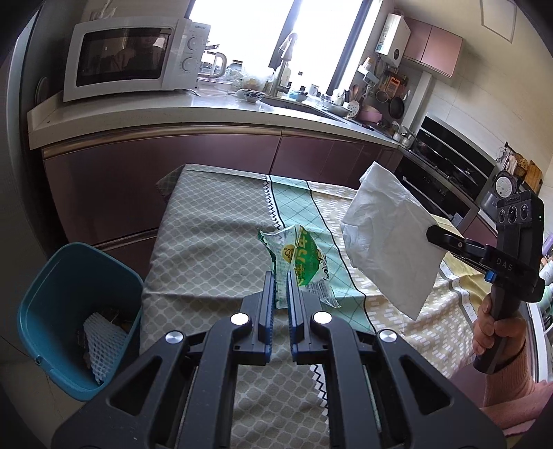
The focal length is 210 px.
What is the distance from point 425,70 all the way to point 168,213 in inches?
101.79

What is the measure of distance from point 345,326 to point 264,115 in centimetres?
63.4

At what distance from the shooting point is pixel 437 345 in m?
0.217

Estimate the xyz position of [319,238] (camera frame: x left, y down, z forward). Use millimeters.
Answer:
(-64, 24, 329)

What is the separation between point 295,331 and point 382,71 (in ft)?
7.964

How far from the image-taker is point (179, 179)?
33.0cm

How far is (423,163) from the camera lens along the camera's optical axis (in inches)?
56.35

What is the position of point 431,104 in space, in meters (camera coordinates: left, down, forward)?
(-1.626, -1.265, 1.564)

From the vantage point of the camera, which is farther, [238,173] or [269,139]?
[269,139]

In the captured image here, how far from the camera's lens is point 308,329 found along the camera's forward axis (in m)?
0.076

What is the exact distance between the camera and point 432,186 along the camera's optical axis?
145.1cm

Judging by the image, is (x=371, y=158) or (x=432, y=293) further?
(x=371, y=158)

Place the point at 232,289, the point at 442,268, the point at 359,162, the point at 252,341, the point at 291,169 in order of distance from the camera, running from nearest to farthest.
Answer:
1. the point at 252,341
2. the point at 232,289
3. the point at 442,268
4. the point at 291,169
5. the point at 359,162

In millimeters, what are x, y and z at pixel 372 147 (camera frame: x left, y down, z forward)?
(-620, -500, 1255)

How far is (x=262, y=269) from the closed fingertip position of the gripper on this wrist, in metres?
0.121

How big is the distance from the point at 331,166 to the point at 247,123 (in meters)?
0.595

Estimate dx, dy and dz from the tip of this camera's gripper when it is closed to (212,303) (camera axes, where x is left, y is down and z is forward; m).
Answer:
(0.064, 0.043, 0.059)

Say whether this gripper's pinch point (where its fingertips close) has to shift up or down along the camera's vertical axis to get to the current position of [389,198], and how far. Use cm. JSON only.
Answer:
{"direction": "up", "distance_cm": 5.8}

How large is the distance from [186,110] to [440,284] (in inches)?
27.13

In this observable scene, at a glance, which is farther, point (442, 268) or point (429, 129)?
point (429, 129)

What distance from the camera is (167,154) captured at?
1.535 ft

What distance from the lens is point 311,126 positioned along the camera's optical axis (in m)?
0.754

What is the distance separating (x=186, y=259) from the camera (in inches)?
8.69

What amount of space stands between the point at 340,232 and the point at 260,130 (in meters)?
0.432

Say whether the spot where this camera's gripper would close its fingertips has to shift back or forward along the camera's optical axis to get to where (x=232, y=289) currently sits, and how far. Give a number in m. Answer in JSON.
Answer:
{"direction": "forward", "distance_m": 0.081}

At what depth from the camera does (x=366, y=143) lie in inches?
45.17

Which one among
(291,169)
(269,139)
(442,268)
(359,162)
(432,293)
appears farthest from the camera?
(359,162)
